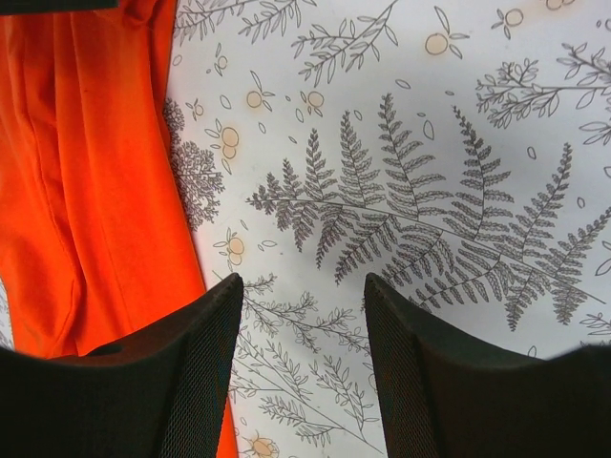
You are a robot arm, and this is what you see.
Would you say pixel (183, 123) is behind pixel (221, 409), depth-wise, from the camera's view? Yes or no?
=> Yes
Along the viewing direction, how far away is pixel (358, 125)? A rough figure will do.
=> 170 millimetres
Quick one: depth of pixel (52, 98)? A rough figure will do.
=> 226 millimetres
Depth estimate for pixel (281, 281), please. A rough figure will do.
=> 206 millimetres
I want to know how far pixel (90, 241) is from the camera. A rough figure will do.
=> 242 millimetres
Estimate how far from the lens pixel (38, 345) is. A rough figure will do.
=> 261 millimetres
